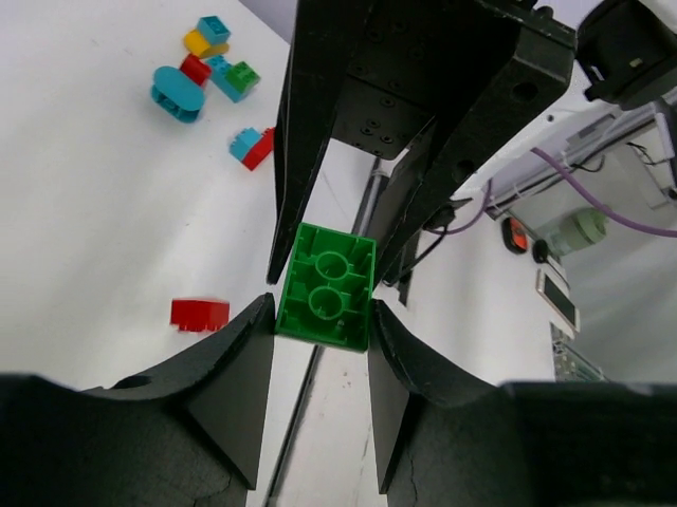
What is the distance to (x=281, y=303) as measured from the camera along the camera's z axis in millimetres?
143

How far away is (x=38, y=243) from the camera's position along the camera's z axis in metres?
0.36

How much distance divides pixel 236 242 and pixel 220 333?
39.3cm

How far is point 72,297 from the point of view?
0.36 m

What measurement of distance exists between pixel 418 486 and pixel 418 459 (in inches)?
0.51

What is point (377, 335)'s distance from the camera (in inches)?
4.31

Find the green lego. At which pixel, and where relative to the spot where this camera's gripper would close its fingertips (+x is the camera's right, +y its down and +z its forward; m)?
(326, 284), offset (0.002, -0.007, 0.002)

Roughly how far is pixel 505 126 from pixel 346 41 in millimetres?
56

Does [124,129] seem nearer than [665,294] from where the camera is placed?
Yes

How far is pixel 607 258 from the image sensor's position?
105.9 centimetres

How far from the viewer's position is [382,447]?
94 millimetres

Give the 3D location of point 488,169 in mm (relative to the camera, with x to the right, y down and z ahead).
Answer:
(178, -102, 487)

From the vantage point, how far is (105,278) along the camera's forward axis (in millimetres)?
382

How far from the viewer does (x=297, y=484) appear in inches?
16.01

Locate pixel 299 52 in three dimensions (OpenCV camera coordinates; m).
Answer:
(-0.011, -0.061, 0.123)

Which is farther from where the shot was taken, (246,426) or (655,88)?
(655,88)

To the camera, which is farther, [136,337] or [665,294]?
[665,294]

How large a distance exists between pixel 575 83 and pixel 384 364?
0.43 meters
